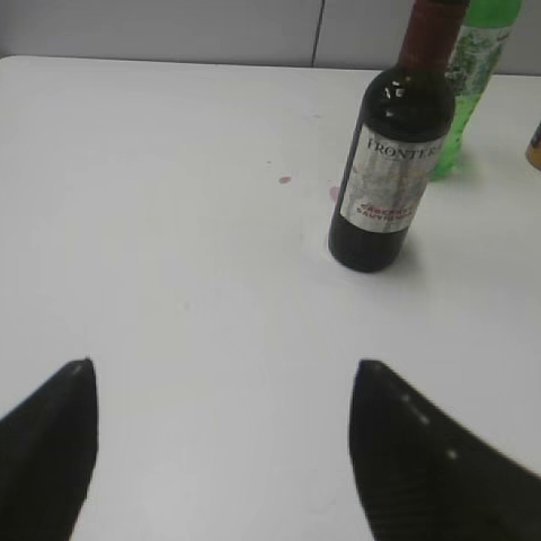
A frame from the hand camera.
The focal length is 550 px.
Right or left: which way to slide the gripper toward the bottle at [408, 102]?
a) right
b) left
a
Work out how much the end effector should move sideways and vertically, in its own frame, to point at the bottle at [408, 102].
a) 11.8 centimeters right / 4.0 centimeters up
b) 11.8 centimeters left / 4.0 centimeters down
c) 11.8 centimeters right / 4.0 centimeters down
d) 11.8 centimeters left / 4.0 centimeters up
a
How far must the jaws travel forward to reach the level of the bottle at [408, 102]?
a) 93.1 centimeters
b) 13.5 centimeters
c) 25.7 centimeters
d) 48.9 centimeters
c
